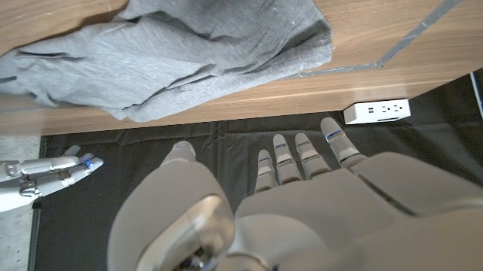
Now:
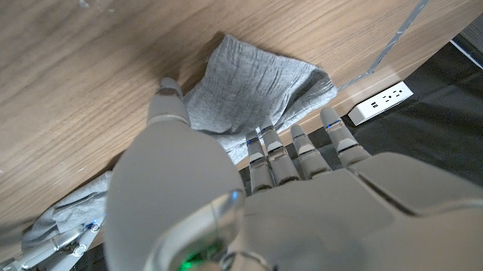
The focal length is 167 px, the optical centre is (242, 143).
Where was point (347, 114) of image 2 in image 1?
[343, 111]
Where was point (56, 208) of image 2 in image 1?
[19, 52]
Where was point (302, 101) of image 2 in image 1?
[296, 49]
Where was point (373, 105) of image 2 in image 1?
[369, 109]
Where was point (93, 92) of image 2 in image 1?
out of view
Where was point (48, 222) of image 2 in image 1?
[11, 67]
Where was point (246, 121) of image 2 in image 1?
[230, 32]
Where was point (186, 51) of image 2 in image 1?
out of view
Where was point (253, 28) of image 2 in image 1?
out of view
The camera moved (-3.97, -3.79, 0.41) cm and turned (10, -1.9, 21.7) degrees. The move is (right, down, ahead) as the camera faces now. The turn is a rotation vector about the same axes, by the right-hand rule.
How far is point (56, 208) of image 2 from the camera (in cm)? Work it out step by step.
Match in image 1: (19, 52)
Lens distortion: small, but non-square pixels can throw off triangulation
Estimated depth ≈ 22.8 cm
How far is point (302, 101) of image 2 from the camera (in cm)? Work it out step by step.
Match in image 1: (296, 49)
Lens distortion: small, but non-square pixels can throw off triangulation
Estimated depth ≈ 20.6 cm
